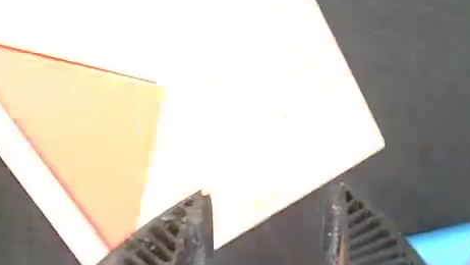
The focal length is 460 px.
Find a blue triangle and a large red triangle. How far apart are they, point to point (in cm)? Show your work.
Blue triangle: pixel (448, 248), depth ≈ 19.8 cm
Large red triangle: pixel (87, 119), depth ≈ 17.1 cm
Difference across the image ≈ 15.4 cm
Depth difference = 19.8 − 17.1 = 2.7 cm
Distance = √(difference across the image² + depth difference²) = √(15.4² + 2.7²) = 15.6 cm
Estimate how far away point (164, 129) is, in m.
0.177
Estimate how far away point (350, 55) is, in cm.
18.5
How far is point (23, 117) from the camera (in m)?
0.167
